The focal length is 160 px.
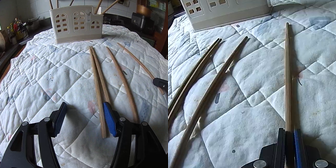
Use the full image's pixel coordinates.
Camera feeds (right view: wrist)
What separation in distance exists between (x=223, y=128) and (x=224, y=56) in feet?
0.40

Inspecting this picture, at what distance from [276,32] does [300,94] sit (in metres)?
0.14

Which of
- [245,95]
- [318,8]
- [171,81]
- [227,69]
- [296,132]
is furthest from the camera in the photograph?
[318,8]

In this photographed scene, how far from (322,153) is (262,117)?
0.06 meters

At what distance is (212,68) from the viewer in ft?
0.74

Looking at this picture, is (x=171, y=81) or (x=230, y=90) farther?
(x=171, y=81)

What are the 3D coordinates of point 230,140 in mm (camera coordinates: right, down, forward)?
(-21, 50, 138)

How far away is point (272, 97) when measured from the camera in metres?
0.16

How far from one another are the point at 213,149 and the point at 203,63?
14.0 centimetres

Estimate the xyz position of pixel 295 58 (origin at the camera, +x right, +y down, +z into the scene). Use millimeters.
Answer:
(52, -32, 189)

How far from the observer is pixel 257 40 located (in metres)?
0.24

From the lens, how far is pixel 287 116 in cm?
13.4

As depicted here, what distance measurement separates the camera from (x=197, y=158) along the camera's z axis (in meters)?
0.14

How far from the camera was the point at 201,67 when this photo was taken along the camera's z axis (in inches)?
9.22

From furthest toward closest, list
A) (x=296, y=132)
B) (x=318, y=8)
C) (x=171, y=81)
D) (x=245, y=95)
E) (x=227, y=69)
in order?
(x=318, y=8)
(x=171, y=81)
(x=227, y=69)
(x=245, y=95)
(x=296, y=132)

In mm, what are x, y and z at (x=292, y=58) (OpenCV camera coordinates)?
(49, -32, 190)

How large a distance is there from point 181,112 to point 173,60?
156mm

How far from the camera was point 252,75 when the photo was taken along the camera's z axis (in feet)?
0.62

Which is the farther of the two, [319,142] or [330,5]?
[330,5]

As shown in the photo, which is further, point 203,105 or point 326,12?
point 326,12

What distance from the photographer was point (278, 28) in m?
0.25

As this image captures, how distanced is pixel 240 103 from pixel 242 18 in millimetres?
217

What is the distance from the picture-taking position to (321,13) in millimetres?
260
